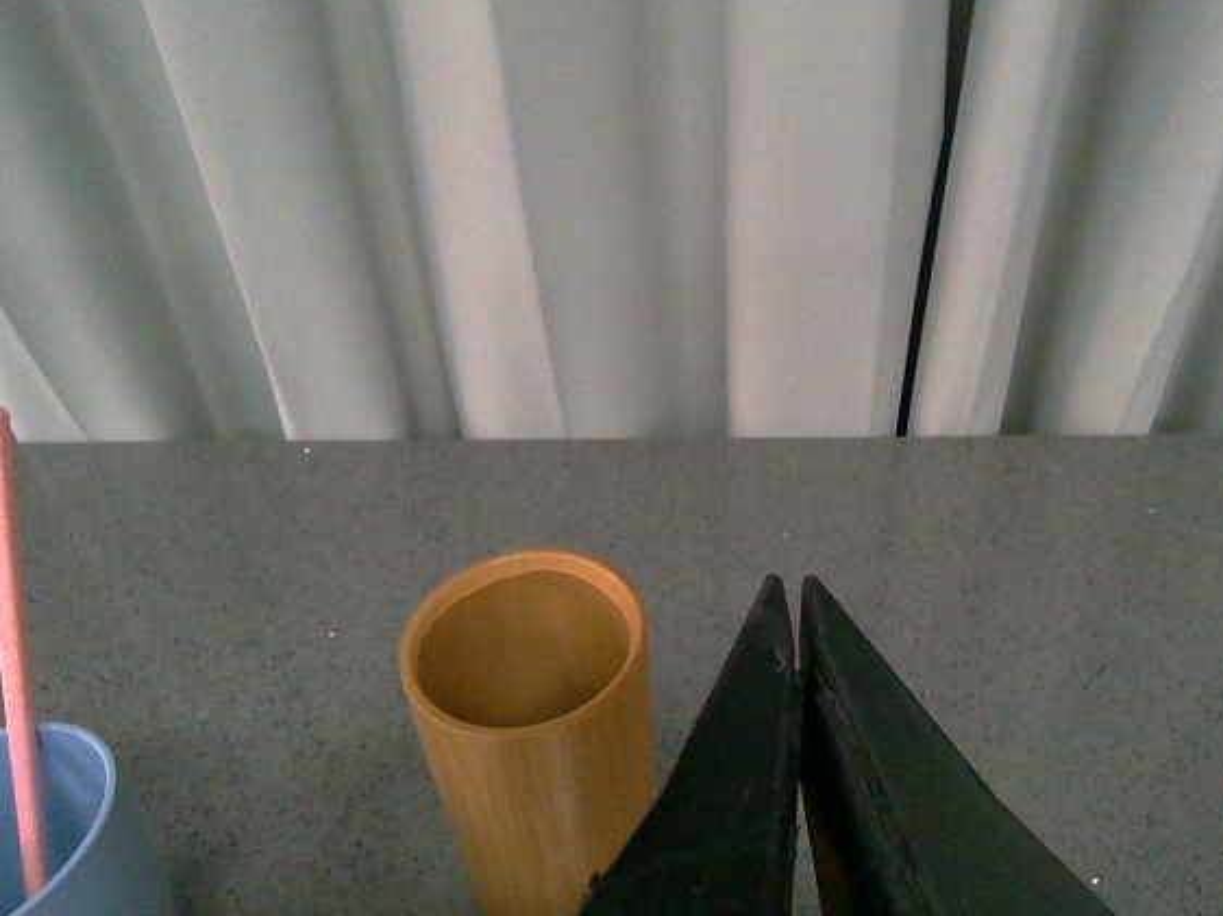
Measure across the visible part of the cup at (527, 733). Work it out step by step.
Actual size ~ 7.4 cm
Edges: (420, 740), (650, 727)
Size in the image = sqrt((650 - 420)**2 + (740 - 727)**2) = 230 px
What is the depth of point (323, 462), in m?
0.584
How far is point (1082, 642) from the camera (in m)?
0.450
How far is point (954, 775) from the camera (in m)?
0.069
